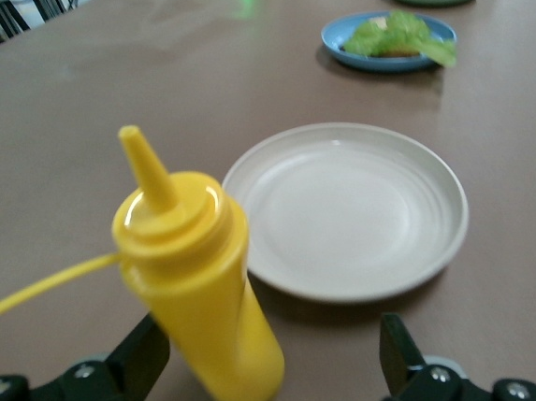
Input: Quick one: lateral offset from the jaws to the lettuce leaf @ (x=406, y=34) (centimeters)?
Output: right by 15.2 centimeters
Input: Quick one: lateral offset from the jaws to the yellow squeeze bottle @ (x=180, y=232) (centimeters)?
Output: left by 2.4 centimeters
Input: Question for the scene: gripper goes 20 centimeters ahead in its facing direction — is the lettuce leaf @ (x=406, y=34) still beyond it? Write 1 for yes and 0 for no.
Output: 1
